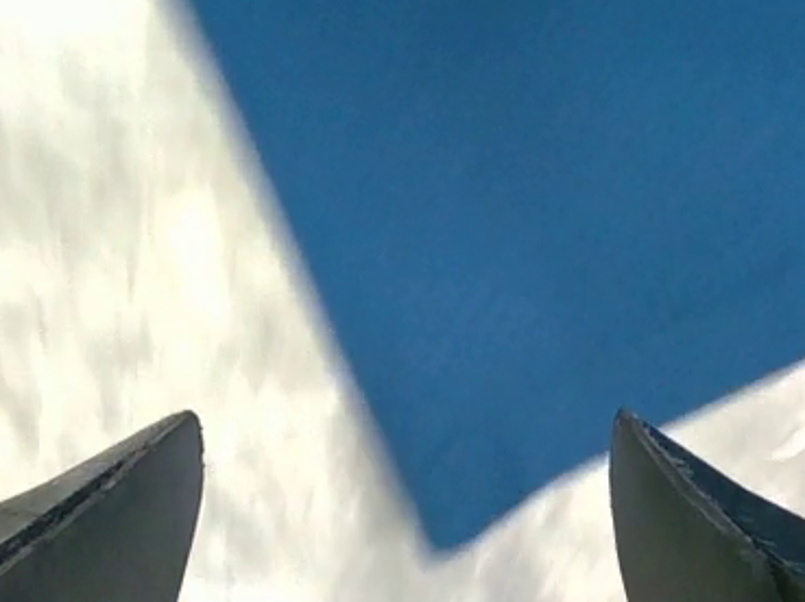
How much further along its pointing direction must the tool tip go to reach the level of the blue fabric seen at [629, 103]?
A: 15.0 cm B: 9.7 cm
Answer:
B
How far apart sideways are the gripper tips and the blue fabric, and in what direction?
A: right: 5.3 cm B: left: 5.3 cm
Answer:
A
